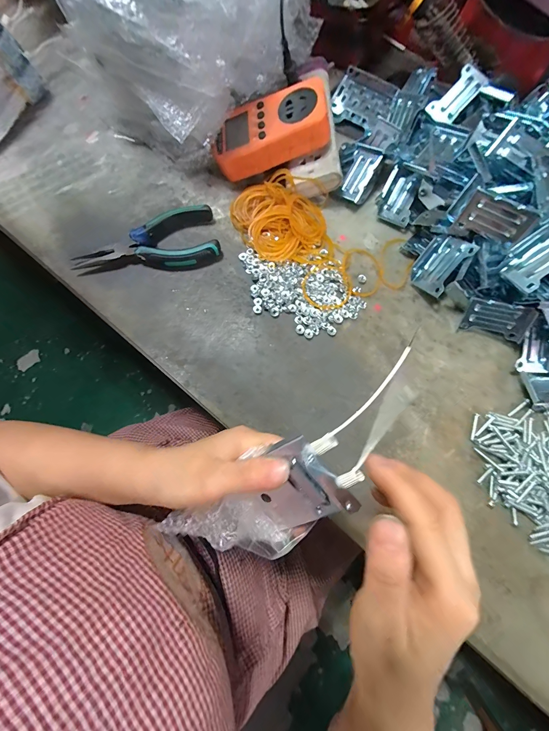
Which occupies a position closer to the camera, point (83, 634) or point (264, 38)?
point (83, 634)

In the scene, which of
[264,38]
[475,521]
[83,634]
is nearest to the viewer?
[83,634]

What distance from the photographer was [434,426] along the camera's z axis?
29.7 cm

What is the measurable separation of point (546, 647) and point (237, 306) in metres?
0.417

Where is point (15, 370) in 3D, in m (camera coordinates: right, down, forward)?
(-0.942, 0.018, 1.082)

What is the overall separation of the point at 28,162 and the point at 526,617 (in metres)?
0.705

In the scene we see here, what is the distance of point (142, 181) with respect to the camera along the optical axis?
0.365 m

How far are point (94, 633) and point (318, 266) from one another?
34.4cm

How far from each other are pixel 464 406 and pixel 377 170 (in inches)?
11.18

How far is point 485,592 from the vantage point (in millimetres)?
267

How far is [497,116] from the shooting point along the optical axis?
283 mm

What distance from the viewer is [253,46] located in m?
0.306

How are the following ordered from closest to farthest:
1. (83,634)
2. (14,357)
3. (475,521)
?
(83,634) < (475,521) < (14,357)

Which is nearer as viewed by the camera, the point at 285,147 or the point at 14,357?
the point at 285,147

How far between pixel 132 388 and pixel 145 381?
52 millimetres

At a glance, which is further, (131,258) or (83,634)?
(131,258)

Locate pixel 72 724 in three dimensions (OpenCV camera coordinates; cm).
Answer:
(-9.8, 17.5, 14.5)

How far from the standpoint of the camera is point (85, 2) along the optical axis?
0.859ft

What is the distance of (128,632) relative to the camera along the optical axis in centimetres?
17.9

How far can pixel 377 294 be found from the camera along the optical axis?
1.084ft

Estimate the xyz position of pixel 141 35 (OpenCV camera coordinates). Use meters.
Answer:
(-0.117, -0.290, 0.261)

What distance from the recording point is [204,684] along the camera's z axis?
189mm

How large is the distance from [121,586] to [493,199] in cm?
42.6
